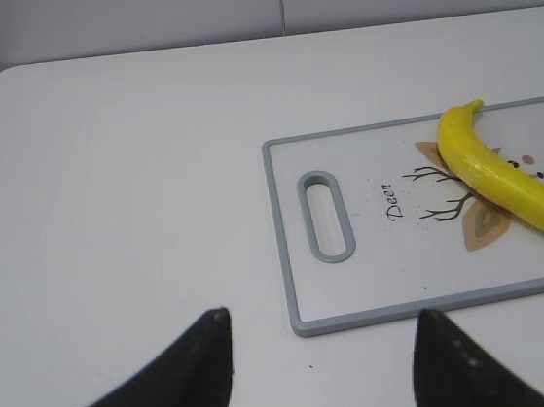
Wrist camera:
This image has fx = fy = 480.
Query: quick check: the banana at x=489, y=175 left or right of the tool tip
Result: From what I can see, right.
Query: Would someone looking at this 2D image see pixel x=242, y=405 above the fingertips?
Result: No.
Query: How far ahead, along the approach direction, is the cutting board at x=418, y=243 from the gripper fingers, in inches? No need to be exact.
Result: 11 in or so.
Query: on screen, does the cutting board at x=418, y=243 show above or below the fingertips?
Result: In the shot, the cutting board at x=418, y=243 is above the fingertips.
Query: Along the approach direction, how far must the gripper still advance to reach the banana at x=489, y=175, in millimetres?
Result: Around 308 mm forward.
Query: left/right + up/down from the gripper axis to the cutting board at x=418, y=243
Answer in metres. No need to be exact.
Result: Move 0.09 m to the right and 0.10 m down.
